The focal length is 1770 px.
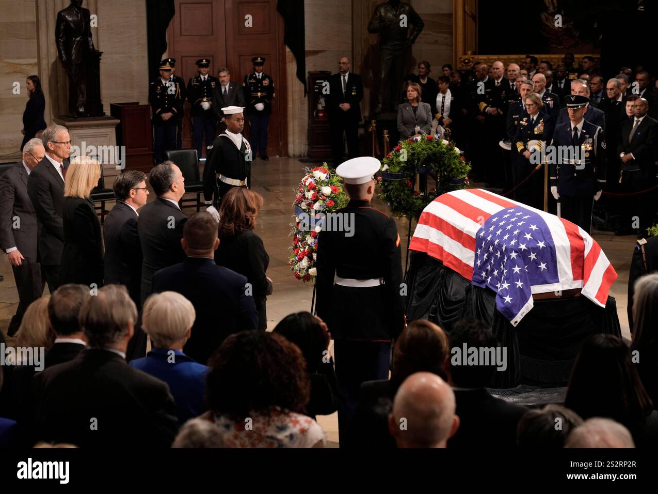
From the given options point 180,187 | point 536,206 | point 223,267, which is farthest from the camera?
point 536,206

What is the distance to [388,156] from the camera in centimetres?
1549

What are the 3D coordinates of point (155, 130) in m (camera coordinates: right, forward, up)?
(-2.93, 29.92, 1.95)

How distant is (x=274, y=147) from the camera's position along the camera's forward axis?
34436 millimetres

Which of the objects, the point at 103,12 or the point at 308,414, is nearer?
the point at 308,414

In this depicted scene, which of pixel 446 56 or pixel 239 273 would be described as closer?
pixel 239 273

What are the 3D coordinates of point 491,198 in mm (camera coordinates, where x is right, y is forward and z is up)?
(1237, 13509, 367)

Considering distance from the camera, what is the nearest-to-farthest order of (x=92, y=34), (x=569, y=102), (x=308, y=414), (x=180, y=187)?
(x=308, y=414) < (x=180, y=187) < (x=569, y=102) < (x=92, y=34)

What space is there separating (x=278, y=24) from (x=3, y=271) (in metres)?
15.9

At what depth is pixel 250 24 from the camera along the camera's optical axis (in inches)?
1311

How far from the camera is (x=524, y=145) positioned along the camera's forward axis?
21019mm

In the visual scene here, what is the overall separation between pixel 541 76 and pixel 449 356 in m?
16.4

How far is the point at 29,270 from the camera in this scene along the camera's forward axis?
45.6 ft

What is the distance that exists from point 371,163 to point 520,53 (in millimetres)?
23095

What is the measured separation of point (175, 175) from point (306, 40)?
22.8m

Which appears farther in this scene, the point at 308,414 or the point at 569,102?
the point at 569,102

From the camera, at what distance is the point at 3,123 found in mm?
30024

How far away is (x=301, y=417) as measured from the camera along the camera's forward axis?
6.02 m

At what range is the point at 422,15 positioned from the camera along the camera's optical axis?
33.5 metres

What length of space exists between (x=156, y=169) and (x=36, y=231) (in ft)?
10.9

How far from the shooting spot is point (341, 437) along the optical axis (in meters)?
8.88

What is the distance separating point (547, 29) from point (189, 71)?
666 centimetres
